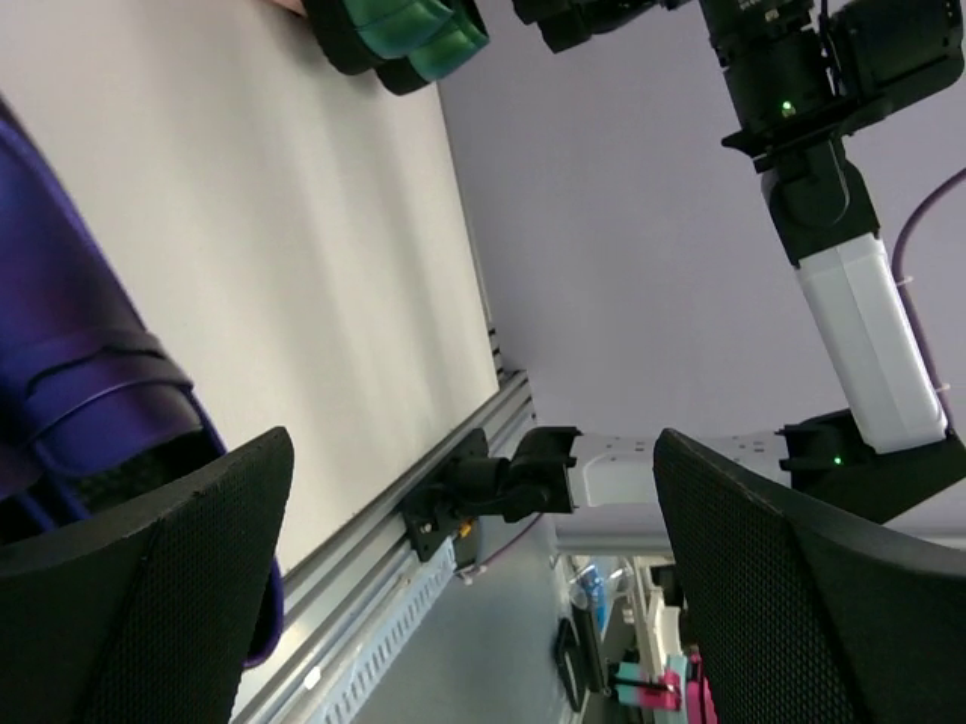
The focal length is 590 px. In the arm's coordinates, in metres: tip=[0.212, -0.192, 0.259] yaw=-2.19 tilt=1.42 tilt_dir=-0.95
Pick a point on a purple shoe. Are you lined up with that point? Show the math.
Purple shoe: pixel (106, 423)
Going straight down, the gripper lands at: (75, 477)
Offset right in the picture ≈ 0.006 m
Offset up in the picture ≈ 0.021 m
Picture right, in the arm's axes = (cos(yaw), sin(yaw)) = (cos(-2.19), sin(-2.19)) = (-0.580, -0.814)
Picture up, in the arm's axes = (-sin(yaw), cos(yaw)) = (0.814, -0.580)
Move = offset right · picture right + offset up · picture up = 0.006 · (-0.580, -0.814) + 0.021 · (0.814, -0.580) = (0.014, -0.017) m
Goal = tip + move = (0.212, -0.192) + (0.014, -0.017) = (0.226, -0.209) m
Distance to move = √(0.014² + (-0.017)²) = 0.022 m
Lined up (within 0.02 m)? 0.022 ≥ 0.02, so no
